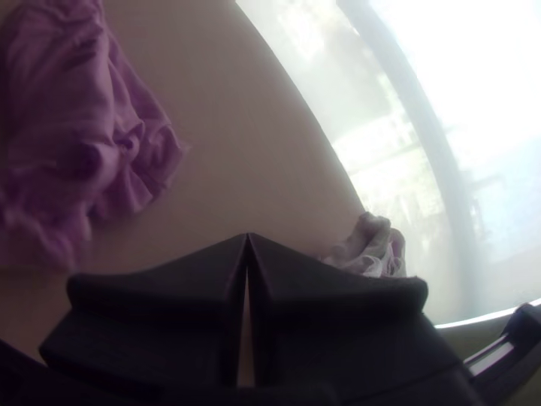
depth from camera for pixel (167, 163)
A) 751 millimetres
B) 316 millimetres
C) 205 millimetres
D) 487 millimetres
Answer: C)
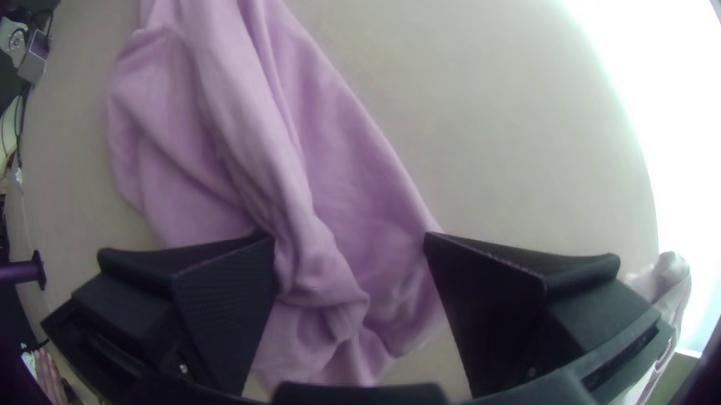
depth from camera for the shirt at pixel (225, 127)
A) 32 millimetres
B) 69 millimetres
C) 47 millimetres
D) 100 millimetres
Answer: D)
